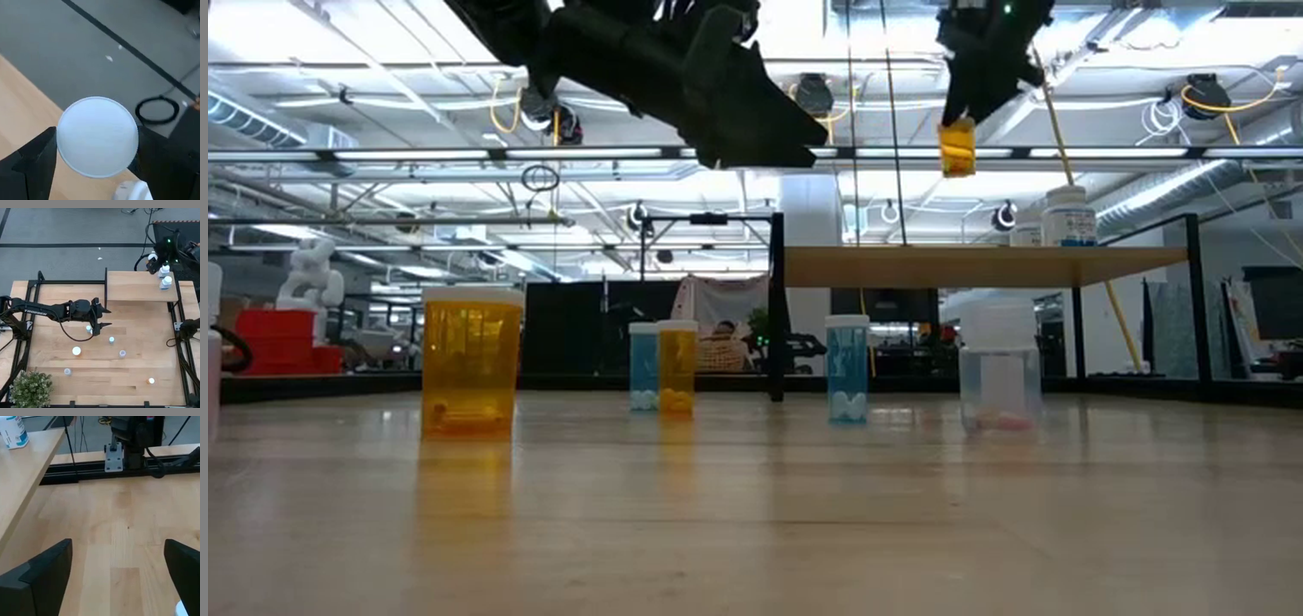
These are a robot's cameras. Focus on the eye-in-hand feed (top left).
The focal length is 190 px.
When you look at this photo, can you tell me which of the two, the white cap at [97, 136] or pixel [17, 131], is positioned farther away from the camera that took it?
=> Pixel [17, 131].
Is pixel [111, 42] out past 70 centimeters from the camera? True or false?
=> True.
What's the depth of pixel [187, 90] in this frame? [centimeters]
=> 167.6 centimeters.
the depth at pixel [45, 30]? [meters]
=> 1.574 meters.
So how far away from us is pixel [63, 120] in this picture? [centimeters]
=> 10.5 centimeters.
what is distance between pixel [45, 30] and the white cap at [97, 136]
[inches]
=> 65.3 inches.
